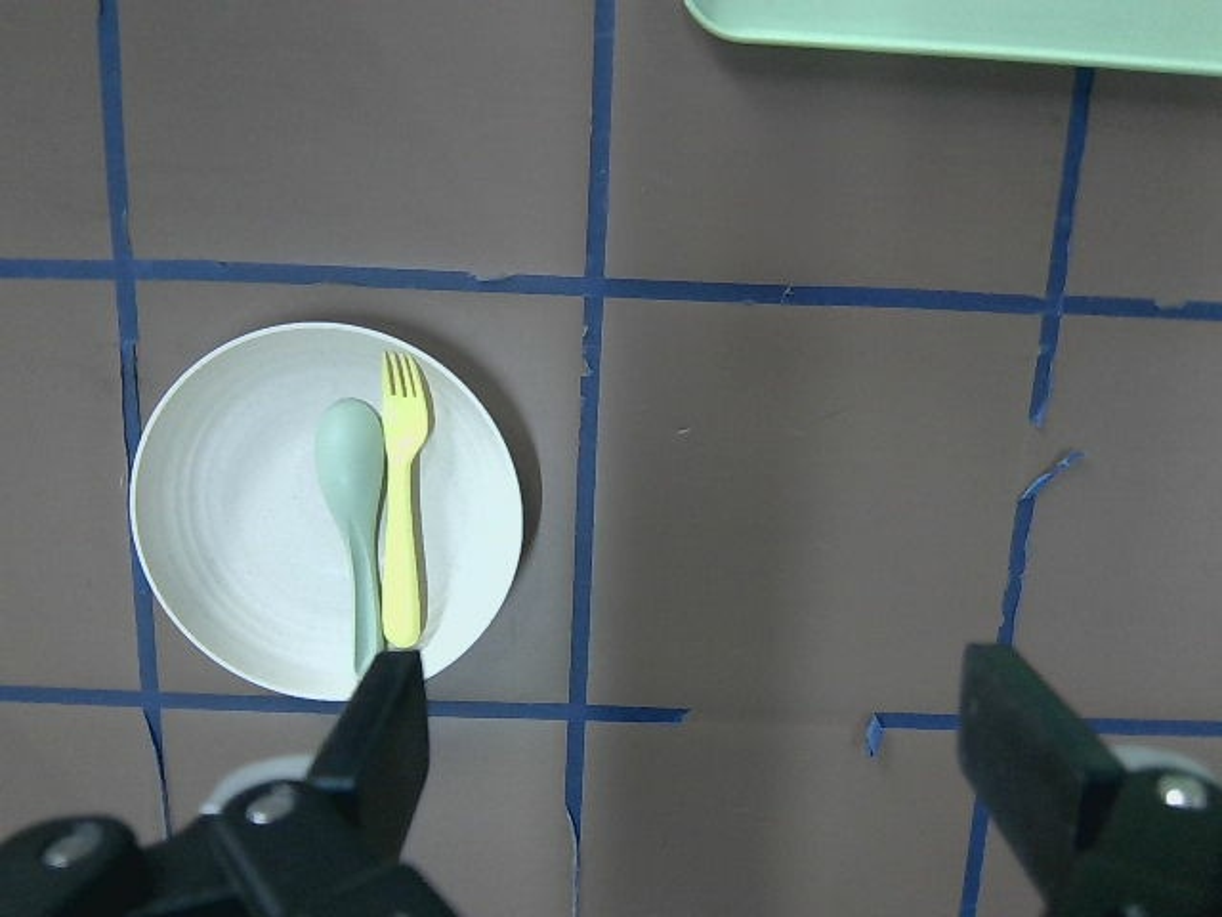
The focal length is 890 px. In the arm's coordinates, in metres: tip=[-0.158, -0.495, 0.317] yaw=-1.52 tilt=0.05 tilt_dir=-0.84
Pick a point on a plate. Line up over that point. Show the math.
Plate: at (231, 518)
Spot straight below the gripper: (639, 424)
Offset right in the image ≈ -0.218 m
Offset up in the image ≈ -0.046 m
Image right, in the arm's axes = (cos(yaw), sin(yaw)) = (cos(-1.52), sin(-1.52)) = (0.051, -0.999)
Image up, in the arm's axes = (-sin(yaw), cos(yaw)) = (0.999, 0.051)
Move = offset right × image right + offset up × image up = -0.218 × (0.051, -0.999) + (-0.046) × (0.999, 0.051) = (-0.057, 0.215) m
Target = tip + move = (-0.158, -0.495) + (-0.057, 0.215) = (-0.215, -0.280) m
Distance to move = √((-0.057)² + 0.215²) = 0.222 m
Already lined up (within 0.02 m)? 0.222 ≥ 0.02, so no
